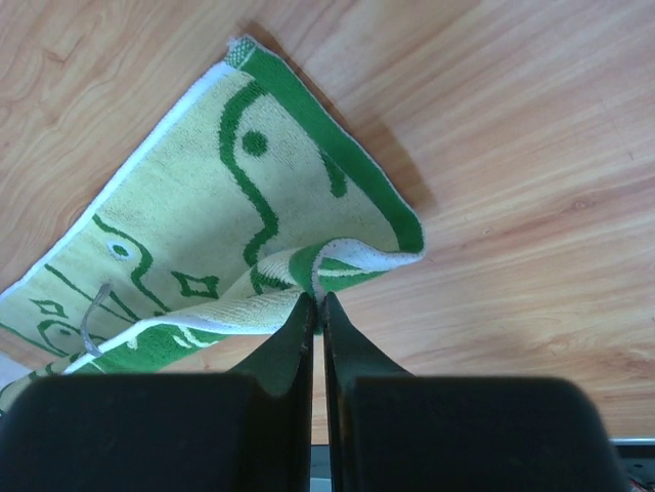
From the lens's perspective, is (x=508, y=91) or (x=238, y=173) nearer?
(x=508, y=91)

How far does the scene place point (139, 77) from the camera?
173mm

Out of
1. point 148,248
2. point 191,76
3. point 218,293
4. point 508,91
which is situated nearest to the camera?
point 508,91

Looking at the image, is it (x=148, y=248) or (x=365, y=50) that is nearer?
(x=365, y=50)

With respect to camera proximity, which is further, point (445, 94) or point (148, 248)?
point (148, 248)

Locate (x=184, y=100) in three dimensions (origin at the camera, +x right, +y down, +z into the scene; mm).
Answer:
(-62, -64, 177)

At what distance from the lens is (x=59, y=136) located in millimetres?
210

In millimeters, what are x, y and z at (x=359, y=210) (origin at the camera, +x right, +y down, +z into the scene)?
(19, -17, 202)

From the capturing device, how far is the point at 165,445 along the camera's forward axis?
30 millimetres

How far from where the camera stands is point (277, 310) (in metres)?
0.18

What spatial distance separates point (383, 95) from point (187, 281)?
0.656 ft

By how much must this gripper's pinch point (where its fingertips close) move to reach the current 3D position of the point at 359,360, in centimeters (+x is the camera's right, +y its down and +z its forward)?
(0.9, 0.4, -6.7)

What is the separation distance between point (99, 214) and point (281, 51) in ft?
0.56

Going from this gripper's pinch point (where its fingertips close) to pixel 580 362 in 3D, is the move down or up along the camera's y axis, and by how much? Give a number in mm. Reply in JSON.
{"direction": "down", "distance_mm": 56}

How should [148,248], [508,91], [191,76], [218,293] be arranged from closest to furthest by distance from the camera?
1. [508,91]
2. [191,76]
3. [148,248]
4. [218,293]

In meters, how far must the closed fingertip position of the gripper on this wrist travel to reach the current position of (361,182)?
0.07

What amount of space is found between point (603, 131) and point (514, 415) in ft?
0.51

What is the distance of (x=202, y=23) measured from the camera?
149mm

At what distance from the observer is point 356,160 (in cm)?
17.9

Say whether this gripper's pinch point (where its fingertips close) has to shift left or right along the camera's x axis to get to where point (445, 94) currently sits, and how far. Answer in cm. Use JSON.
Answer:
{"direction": "right", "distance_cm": 4.7}

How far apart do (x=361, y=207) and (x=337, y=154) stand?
0.107ft

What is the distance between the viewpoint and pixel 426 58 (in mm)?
141

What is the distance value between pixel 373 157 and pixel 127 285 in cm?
23.5

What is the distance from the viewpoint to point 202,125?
0.18m

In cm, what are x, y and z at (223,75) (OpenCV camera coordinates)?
(-4.1, -7.0, 16.3)

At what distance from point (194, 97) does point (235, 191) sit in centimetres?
5.4

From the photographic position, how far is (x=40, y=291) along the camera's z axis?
0.36m
